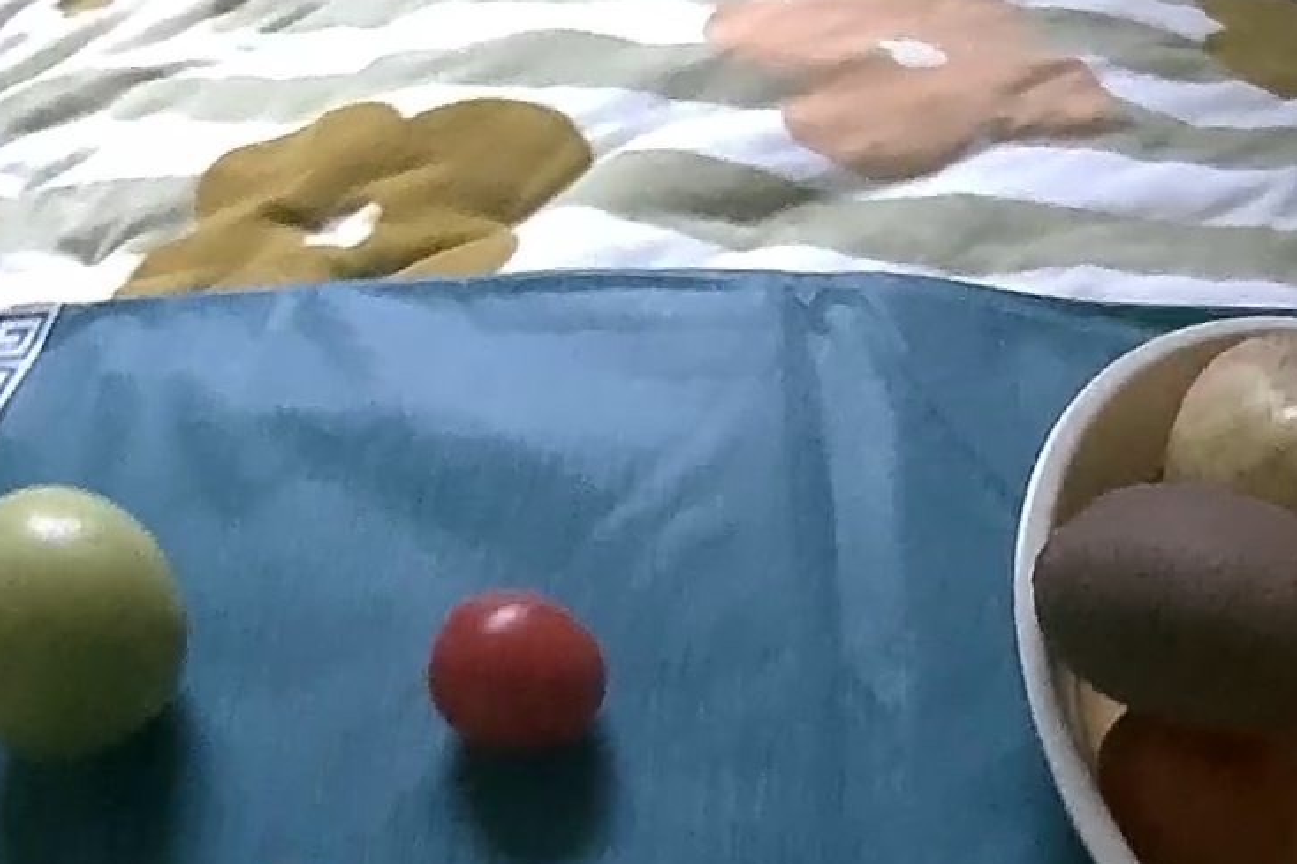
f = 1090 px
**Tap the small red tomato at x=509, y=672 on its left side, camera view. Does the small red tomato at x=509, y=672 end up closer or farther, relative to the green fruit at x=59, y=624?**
farther

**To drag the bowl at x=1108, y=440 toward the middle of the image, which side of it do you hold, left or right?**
left

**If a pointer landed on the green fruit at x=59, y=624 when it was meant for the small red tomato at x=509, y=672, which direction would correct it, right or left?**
right

